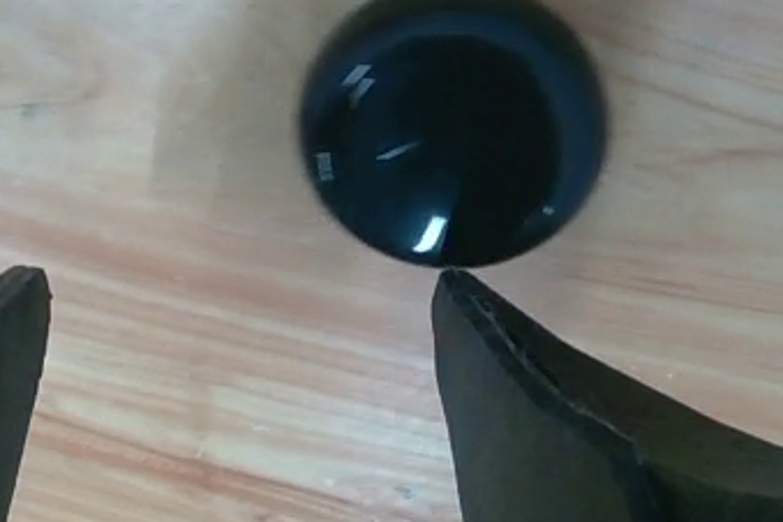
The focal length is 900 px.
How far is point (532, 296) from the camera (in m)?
0.17
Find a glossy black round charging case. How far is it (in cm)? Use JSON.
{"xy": [453, 121], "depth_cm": 14.4}
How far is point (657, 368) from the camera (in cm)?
17.6
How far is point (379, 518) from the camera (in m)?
0.22
